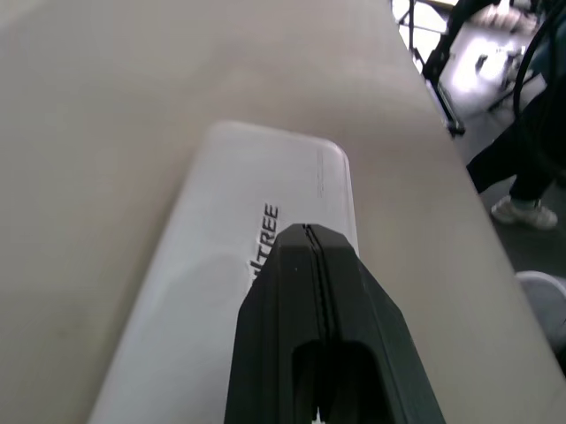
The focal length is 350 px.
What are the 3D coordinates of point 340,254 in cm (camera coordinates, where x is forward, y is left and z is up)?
(7.3, -1.2, -0.9)

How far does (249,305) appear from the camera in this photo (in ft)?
0.225

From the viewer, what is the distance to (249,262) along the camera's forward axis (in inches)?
5.37

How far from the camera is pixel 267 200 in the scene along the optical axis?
6.37 inches

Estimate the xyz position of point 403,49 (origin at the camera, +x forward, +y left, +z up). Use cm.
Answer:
(41.1, -14.5, 19.6)

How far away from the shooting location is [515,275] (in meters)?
0.209

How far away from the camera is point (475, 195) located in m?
0.251

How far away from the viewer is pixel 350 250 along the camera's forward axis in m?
0.074

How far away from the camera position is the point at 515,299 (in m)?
0.197

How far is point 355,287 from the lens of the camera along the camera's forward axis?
0.066m

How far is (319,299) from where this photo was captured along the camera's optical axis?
0.064 meters

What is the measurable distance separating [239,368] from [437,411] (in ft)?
0.106

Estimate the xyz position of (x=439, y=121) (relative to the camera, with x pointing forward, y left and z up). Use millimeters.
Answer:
(312, -143, 83)
